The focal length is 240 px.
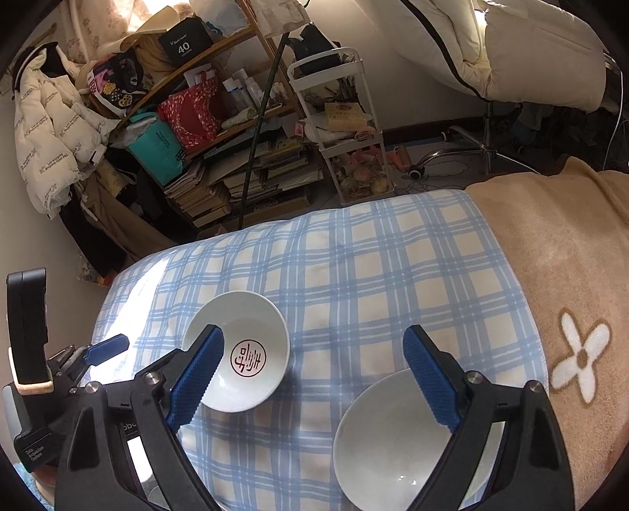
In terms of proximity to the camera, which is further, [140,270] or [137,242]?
[137,242]

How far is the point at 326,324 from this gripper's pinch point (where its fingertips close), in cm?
10.6

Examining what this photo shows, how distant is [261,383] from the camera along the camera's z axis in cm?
20.9

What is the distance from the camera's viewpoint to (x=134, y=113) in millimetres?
606

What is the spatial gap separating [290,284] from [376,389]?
161 millimetres

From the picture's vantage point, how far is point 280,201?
40.48 inches

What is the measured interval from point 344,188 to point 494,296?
74.2cm

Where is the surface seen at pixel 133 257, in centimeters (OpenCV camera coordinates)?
(-89.0, -1.8, 95.6)

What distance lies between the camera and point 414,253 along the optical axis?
23.9 centimetres

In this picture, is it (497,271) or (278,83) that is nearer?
(497,271)

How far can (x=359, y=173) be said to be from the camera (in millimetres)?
839

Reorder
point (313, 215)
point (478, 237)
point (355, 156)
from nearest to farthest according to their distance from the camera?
1. point (478, 237)
2. point (313, 215)
3. point (355, 156)

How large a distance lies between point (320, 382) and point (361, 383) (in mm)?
37

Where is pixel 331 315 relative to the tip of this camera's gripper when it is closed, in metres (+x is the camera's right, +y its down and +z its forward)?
(0.017, 0.017, 0.106)

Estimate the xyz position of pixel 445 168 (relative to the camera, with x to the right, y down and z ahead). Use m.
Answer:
(0.544, -0.380, 0.843)

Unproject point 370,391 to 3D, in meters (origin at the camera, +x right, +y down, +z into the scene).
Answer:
(0.037, 0.085, 0.139)

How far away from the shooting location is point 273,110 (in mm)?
714

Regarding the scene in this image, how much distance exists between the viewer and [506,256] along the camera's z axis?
19.2cm

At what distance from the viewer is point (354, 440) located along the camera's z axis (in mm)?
131

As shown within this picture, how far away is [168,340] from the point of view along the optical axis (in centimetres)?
28.7

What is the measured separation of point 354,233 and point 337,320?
0.366ft

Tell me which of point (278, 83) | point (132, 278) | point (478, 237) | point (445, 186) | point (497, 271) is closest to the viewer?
point (497, 271)

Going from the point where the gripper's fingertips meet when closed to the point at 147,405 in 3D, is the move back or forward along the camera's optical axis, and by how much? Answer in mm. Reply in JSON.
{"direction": "back", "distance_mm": 76}

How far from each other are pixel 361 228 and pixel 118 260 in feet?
3.857

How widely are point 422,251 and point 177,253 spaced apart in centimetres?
41.8

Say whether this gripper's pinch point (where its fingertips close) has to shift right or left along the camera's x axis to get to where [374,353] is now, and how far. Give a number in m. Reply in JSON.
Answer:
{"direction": "right", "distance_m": 0.051}

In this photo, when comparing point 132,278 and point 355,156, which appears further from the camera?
point 355,156
